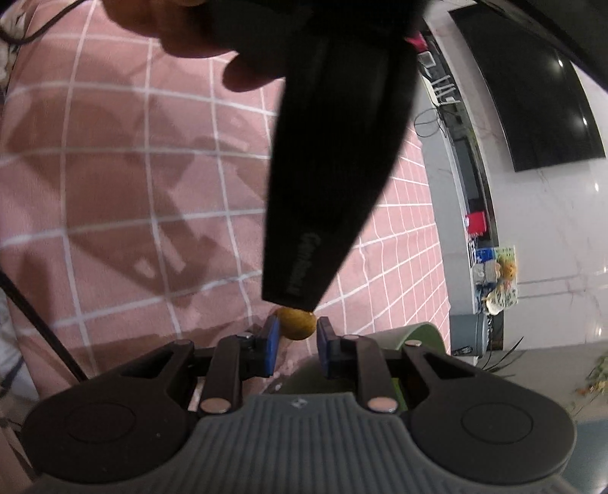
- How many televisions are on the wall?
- There is one television on the wall.
- Could you estimate how far the small brown fruit at pixel (x=296, y=323) is from the camera? Round it.
- 15 cm.
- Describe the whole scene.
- A black gripper is over a pink surface with a white grid pattern, with a small round orange-brown item near its fingertips and a green-rimmed container beside it. Part of a person's hand shows at the top, next to a dark device. In the tilted background, a large black screen hangs on a pale wall above a long unit with assorted items on it.
- camera to pixel (x=114, y=267) distance pls
Round it.
- Somewhere near 11 cm.
- Estimate the distance that separates the small brown fruit at pixel (x=296, y=323) and pixel (x=176, y=262). Round it.
- They're about 7 cm apart.
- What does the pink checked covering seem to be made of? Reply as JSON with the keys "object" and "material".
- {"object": "pink checked covering", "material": "fabric"}
